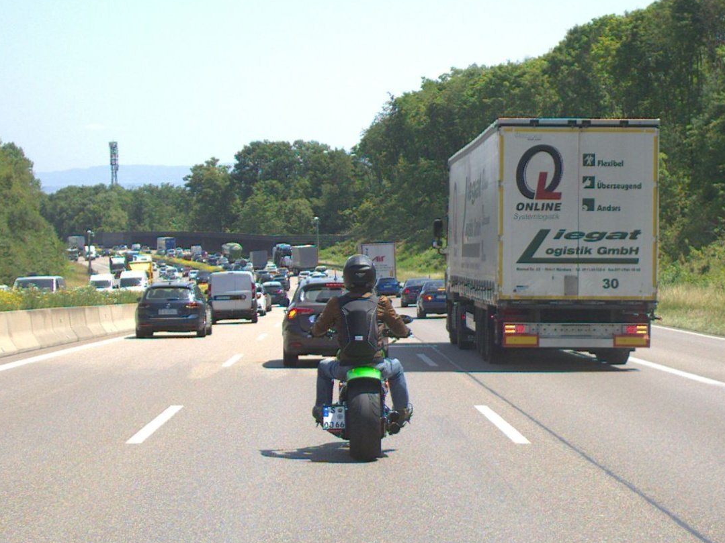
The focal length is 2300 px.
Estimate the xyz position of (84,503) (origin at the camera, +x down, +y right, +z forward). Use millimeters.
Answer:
(1493, -1799, 14898)

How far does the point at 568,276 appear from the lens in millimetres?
35879

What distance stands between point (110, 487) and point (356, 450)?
7.90 feet

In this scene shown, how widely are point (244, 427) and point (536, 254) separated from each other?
47.0 ft

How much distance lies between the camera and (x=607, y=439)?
20.8 metres

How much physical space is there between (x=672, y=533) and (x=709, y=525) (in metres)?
0.47

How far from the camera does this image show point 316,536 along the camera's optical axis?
13.0 m

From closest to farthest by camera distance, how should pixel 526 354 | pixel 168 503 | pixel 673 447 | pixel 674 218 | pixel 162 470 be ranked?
1. pixel 168 503
2. pixel 162 470
3. pixel 673 447
4. pixel 674 218
5. pixel 526 354

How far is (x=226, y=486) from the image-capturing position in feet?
52.9

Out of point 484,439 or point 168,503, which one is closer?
point 168,503

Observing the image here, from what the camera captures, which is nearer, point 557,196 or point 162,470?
point 162,470

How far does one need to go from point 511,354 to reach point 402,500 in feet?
77.8

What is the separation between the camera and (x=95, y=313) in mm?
56007

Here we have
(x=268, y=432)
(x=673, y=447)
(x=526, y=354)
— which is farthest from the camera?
(x=526, y=354)

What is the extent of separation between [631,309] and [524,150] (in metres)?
3.41

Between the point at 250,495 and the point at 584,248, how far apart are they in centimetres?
2095

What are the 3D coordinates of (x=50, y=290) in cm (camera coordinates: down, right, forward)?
(45, -737, 5443)

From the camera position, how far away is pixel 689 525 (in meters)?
13.8

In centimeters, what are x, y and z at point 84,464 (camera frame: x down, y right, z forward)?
(149, -216, 1783)

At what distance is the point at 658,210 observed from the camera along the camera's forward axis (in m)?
35.9

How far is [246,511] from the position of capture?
1440 centimetres

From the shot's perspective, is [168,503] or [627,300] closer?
[168,503]

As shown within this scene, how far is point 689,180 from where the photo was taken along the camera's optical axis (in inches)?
1415
